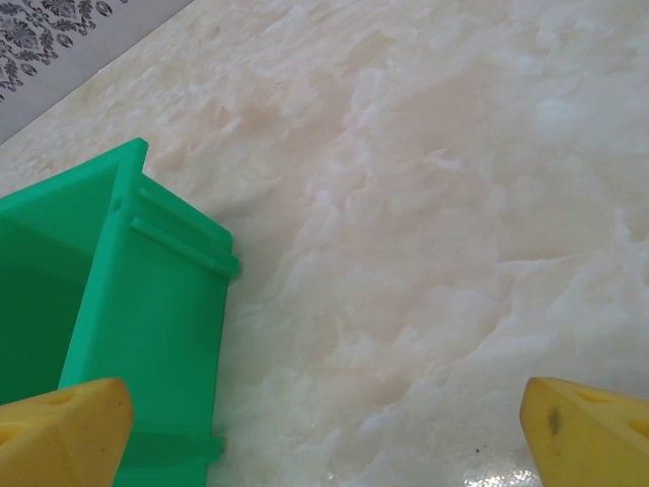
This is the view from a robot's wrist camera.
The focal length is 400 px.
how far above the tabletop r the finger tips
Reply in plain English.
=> I'd estimate 0.072 m.
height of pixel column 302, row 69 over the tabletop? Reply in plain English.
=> It's 0.000 m up.
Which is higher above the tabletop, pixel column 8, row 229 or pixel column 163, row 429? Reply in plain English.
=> It's pixel column 8, row 229.
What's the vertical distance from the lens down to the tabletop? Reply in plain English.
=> It's 0.160 m up.
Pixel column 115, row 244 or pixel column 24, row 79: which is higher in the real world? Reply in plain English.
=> Pixel column 115, row 244 is higher.
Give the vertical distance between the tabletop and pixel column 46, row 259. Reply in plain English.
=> Its height is 0.050 m.
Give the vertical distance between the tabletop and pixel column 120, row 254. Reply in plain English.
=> It's 0.076 m up.
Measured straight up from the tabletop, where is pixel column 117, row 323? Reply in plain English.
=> It's 0.069 m up.
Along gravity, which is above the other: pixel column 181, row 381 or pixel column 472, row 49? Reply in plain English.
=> It's pixel column 181, row 381.
